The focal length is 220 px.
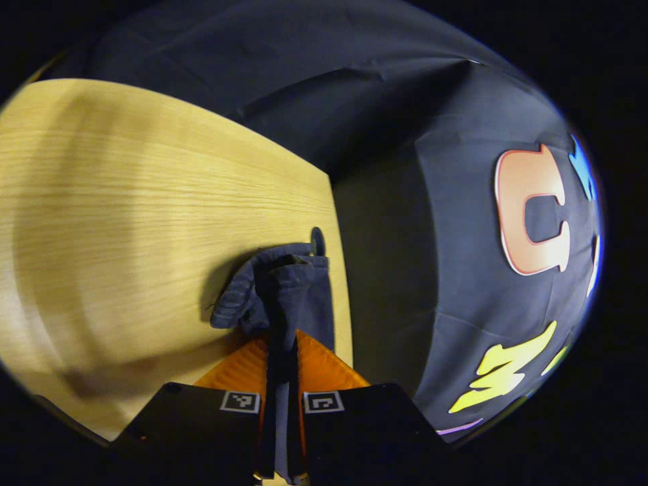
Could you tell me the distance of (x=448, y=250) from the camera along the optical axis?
326mm

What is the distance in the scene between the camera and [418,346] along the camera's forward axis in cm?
34.9

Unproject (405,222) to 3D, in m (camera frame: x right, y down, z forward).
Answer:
(0.142, -0.040, 0.356)

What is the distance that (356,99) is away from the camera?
357 millimetres

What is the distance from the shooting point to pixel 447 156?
0.307 m

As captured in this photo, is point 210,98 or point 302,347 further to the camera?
point 210,98

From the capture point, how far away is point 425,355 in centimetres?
34.2

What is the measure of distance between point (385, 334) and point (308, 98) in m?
0.583

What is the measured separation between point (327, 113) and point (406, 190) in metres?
0.251

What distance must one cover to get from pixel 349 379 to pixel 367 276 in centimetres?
33.1

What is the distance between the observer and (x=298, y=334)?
0.141 m

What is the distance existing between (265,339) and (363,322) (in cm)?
33.7

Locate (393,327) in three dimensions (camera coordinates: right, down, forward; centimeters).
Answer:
(14.2, 18.5, 38.0)

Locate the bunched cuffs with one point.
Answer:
[276, 290]

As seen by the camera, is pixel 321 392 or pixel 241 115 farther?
pixel 241 115

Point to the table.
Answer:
[127,202]

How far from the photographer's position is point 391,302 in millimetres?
380

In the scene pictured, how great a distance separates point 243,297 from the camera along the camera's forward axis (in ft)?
0.443

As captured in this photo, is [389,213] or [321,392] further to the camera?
[389,213]
